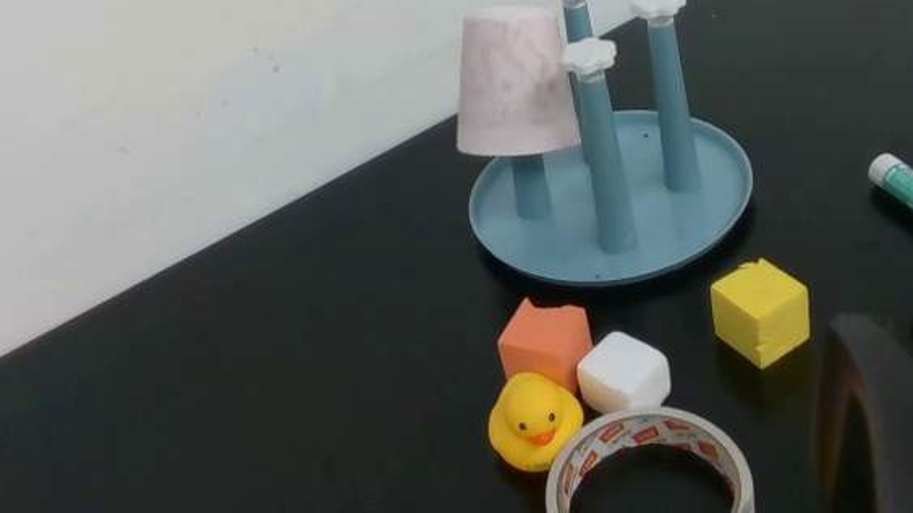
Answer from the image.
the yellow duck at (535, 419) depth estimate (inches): 19
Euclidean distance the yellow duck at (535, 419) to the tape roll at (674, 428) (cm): 7
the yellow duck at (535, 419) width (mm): 39
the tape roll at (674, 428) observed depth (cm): 47
